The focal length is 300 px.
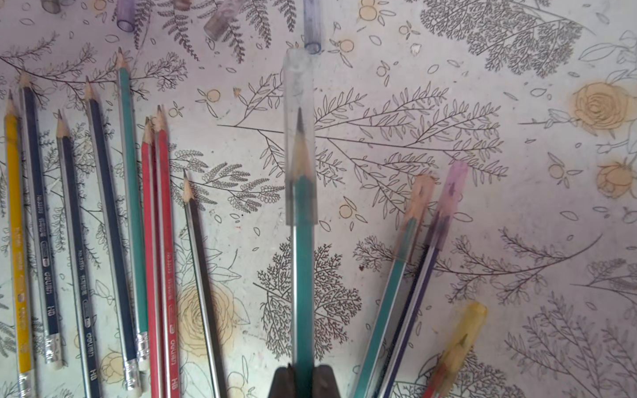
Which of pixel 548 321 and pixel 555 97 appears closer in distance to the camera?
pixel 548 321

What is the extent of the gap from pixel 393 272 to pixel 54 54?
0.846ft

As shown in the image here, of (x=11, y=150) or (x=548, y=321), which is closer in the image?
(x=548, y=321)

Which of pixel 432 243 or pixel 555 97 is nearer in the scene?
pixel 432 243

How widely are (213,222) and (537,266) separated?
0.181m

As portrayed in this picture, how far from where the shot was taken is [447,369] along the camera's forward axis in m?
0.150

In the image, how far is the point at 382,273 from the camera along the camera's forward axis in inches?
6.55

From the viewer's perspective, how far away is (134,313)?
16.2 centimetres

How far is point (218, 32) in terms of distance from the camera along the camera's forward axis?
197 mm

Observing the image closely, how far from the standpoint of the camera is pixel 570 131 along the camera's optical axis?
18.0cm

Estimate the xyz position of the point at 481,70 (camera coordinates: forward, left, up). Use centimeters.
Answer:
(18.8, -9.6, 7.1)

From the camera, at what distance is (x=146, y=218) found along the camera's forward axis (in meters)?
0.169

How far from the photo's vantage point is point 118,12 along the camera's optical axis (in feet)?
0.660

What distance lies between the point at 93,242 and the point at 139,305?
0.050m

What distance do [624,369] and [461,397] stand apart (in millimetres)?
83

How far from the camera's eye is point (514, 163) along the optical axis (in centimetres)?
17.6

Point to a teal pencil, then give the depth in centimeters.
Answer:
[303, 288], 9.3 centimeters

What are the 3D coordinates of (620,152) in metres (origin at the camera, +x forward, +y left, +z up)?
(0.177, -0.167, 0.023)
